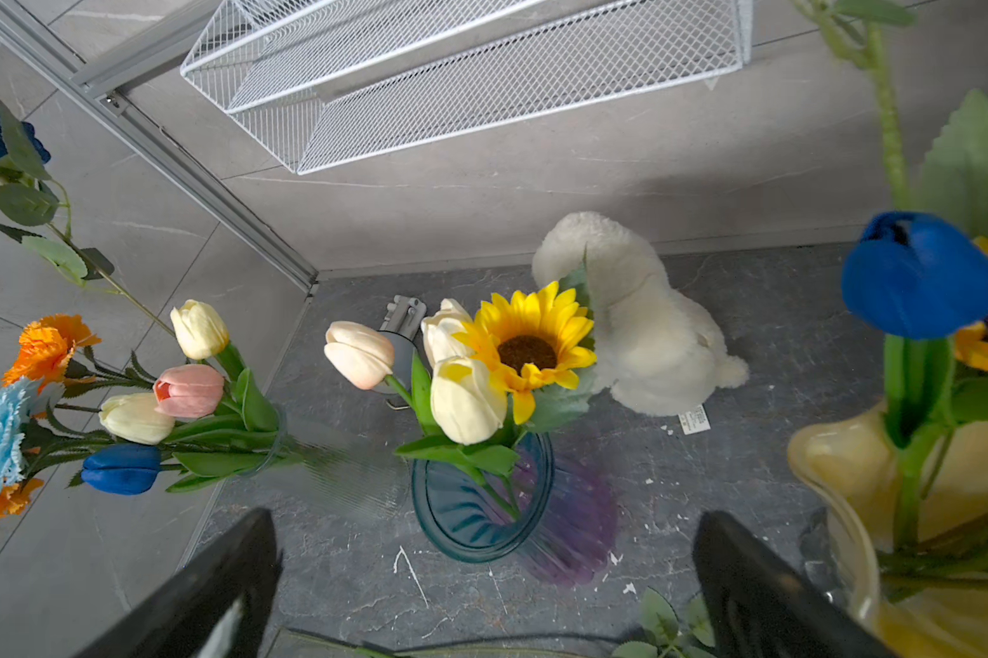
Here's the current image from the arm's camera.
If the photo is cropped starting at the upper edge, would the pink tulip at [188, 388] be removed before the dark-blue tulip at [921, 282]?

No.

Would a rightward swipe starting at the dark-blue tulip at [921, 282], as seen by the camera, head toward the blue tulip at [120, 470]?

No.

To centre the blue tulip at [120, 470] in the shot, which way should the camera pan, left or right?

Left.

If the arms must not cross, with one working from the image's left and the other from its right, which object goes to the left arm, the dark-blue tulip at [921, 282] or the pink tulip at [188, 388]?

The pink tulip.

Suppose a depth-based mist overlay is applied to the picture. Which of the dark-blue tulip at [921, 282] or the pink tulip at [188, 388] would be hidden more by the mist?

The pink tulip.

A person stands in front of the camera, facing it. Which of their hands, left or right, is farther from the pink tulip at [188, 388]?

Left.

